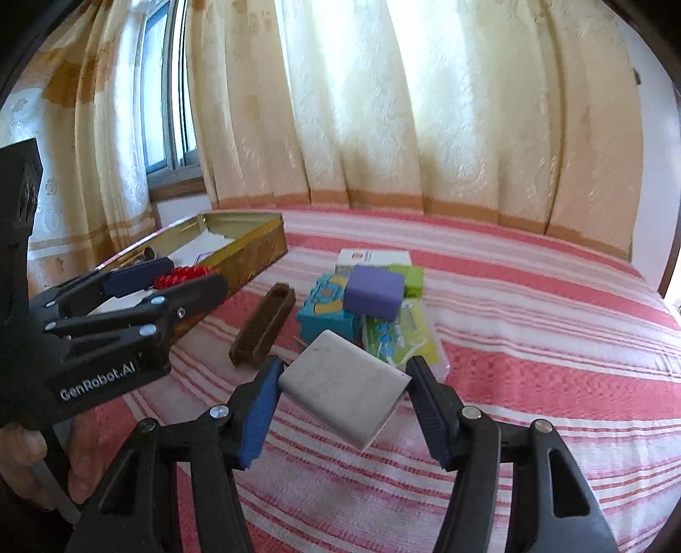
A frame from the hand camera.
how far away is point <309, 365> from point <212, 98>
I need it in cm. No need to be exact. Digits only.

70

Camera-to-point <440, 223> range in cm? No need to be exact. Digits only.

44

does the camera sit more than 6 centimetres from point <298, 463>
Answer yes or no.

yes

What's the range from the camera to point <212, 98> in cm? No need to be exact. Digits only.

46

